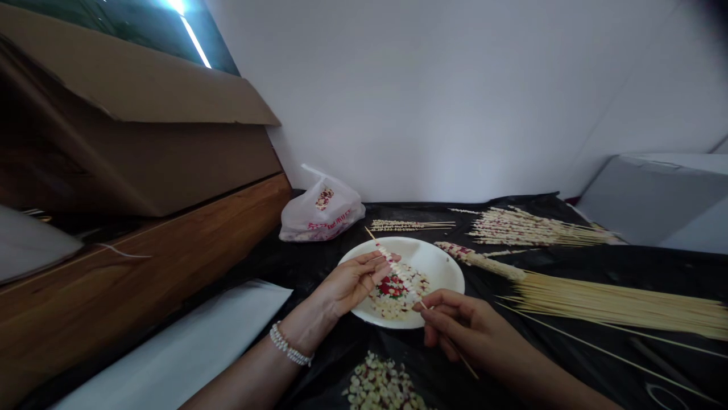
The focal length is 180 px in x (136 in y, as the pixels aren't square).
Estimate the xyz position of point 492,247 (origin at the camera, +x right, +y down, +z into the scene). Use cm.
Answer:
(29.3, 12.6, 42.4)

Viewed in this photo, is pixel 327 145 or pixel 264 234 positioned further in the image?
pixel 327 145

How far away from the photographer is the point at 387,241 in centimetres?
40.6

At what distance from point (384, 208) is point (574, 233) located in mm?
495

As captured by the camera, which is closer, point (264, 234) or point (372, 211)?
point (264, 234)

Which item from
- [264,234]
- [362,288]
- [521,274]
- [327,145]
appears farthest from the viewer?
[327,145]

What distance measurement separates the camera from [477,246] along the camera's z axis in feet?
1.42

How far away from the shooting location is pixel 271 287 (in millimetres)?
345

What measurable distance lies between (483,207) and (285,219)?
0.62 metres

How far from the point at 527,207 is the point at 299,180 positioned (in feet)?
2.58

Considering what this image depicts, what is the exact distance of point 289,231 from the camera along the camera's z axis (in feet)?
1.53

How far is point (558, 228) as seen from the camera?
42.8 centimetres

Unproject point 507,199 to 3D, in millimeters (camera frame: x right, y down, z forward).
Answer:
(459, -34, 594)

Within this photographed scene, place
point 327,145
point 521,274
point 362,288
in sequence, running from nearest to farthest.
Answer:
point 362,288 → point 521,274 → point 327,145

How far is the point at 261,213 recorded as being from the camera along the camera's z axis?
0.53 meters

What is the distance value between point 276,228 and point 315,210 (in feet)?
0.78

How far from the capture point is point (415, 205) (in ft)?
2.15

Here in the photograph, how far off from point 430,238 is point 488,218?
201 millimetres

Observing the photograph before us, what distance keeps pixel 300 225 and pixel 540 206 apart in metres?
0.71

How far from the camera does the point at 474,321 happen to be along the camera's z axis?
0.601ft

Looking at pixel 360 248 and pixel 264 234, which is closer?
pixel 360 248

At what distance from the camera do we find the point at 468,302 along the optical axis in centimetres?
19.7

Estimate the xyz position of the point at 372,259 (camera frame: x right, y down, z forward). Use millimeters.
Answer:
(4, 125, 323)
